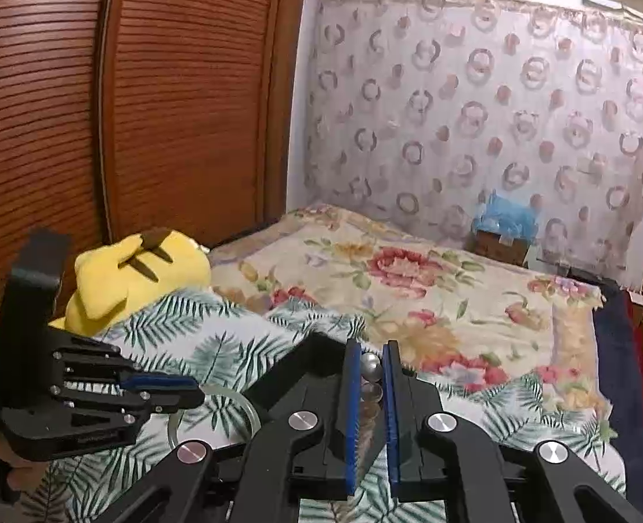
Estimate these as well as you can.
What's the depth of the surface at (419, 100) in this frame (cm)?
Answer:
It's about 190.8 centimeters away.
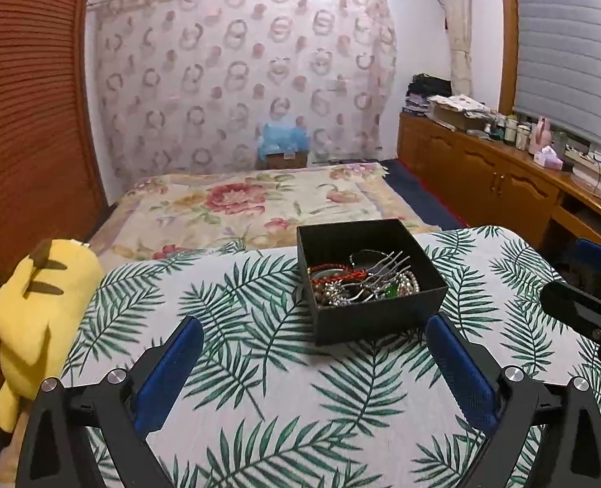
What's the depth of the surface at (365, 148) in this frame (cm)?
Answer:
It's about 212.6 centimeters away.
